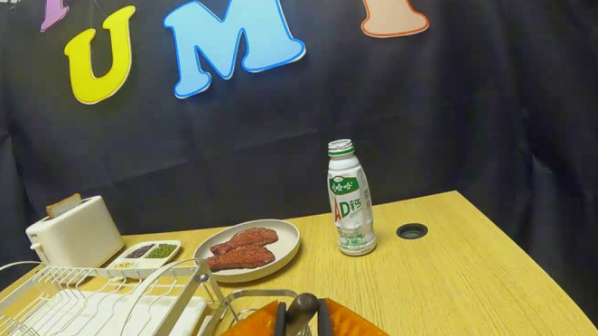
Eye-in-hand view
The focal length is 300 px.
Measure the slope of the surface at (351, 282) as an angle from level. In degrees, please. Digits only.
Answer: 0
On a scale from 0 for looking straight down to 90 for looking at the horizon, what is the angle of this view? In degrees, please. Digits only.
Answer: 79
